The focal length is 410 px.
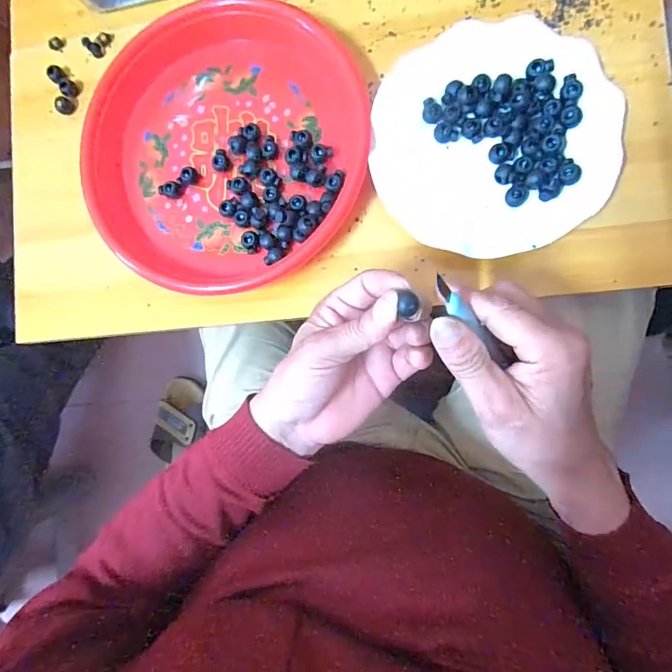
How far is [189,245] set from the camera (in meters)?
0.37

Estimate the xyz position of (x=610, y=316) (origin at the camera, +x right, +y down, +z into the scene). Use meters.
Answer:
(0.233, -0.016, 0.353)

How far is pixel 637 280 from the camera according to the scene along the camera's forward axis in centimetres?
32.1

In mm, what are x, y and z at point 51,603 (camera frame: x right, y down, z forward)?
(-198, 187, 284)

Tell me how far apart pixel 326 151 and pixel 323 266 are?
0.321ft

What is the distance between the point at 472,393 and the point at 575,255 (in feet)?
0.59

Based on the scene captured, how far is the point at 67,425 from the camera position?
30.34 inches

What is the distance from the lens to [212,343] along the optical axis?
0.46 metres

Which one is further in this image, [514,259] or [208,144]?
[208,144]

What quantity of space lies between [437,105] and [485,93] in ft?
0.13

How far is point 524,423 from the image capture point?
0.751ft

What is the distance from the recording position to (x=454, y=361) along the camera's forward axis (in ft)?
0.78

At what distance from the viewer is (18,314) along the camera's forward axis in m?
0.40

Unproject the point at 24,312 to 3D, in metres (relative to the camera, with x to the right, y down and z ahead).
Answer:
(-0.307, -0.023, 0.404)

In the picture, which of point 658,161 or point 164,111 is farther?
point 164,111

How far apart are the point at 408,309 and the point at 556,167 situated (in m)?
0.19

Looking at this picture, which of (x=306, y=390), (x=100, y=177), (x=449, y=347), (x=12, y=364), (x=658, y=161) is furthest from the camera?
(x=12, y=364)

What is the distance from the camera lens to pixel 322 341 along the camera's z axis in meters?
0.26

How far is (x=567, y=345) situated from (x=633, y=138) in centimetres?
22.5

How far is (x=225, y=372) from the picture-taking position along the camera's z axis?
44.1 centimetres

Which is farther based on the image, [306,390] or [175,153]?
[175,153]

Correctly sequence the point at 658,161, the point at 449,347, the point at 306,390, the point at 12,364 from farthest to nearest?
the point at 12,364
the point at 658,161
the point at 306,390
the point at 449,347

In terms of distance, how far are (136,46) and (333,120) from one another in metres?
0.19
